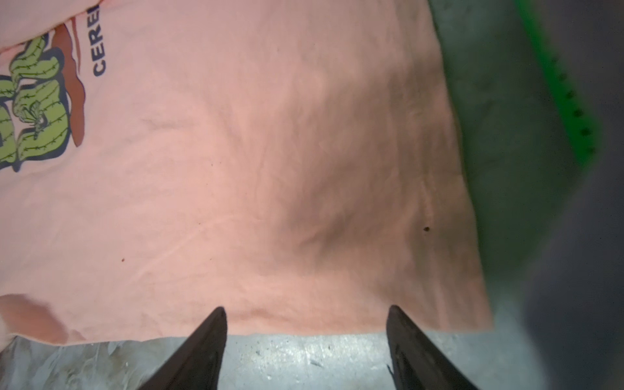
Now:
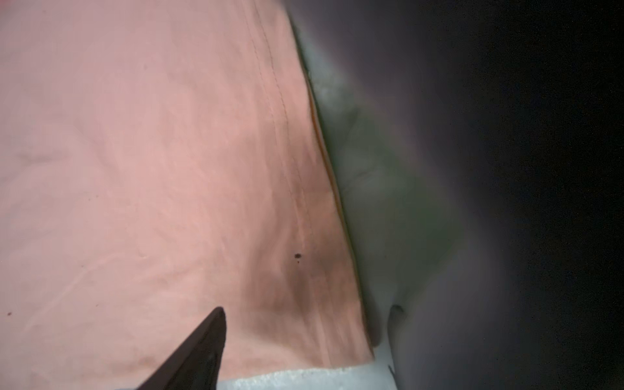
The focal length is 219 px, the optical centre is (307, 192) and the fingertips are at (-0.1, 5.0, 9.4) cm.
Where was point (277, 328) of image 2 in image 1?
[396, 292]
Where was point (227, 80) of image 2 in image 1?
[362, 67]
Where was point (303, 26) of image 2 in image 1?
[445, 22]
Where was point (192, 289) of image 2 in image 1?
[310, 251]
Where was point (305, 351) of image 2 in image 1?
[423, 315]
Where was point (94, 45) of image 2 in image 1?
[228, 28]
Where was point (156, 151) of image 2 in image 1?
[282, 126]
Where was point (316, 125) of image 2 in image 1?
[453, 114]
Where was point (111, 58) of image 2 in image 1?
[244, 40]
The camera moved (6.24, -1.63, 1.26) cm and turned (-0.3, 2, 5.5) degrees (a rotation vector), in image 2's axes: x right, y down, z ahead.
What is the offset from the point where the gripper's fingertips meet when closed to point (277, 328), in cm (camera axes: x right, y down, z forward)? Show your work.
In image 1: (396, 292)
Lens distortion: small
Without the rotation = (396, 292) rotated by (0.3, -2, -5.5) degrees = (396, 281)
Parallax in x = 396 - 277 = 119 px
Pixels from centre = 396 - 307 = 89 px
Depth = (focal length * move right - pixels from centre * move ahead) / parallax = (219 * 6.24 - 89 * 1.26) / 119 = (1366.56 - 112.14) / 119 = 1254.42 / 119 = 10.5 cm
Right of the camera ≈ -1.4 cm
Down from the camera ≈ 6.1 cm
Offset = (right, down, depth) - fingertips = (-1.4, 6.1, 10.5) - (-0.1, 5.0, 9.4) = (-1.3, 1.1, 1.1) cm
If I closed now, would that point be between the fingertips? maybe
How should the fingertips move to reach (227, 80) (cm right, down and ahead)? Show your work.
In image 1: (362, 67)
Lens distortion: small
Without the rotation = (362, 67) rotated by (0.3, -2, -5.5) degrees = (342, 62)
Parallax in x = 342 - 227 = 115 px
Pixels from centre = 342 - 307 = 35 px
Depth = (focal length * move right - pixels from centre * move ahead) / parallax = (219 * 6.24 - 35 * 1.26) / 115 = (1366.56 - 44.1) / 115 = 1322.46 / 115 = 11.5 cm
Right of the camera ≈ -4.2 cm
Down from the camera ≈ -5.6 cm
Offset = (right, down, depth) - fingertips = (-4.2, -5.6, 11.5) - (-0.1, 5.0, 9.4) = (-4.1, -10.6, 2.1) cm
If I closed now, would that point be between the fingertips? no
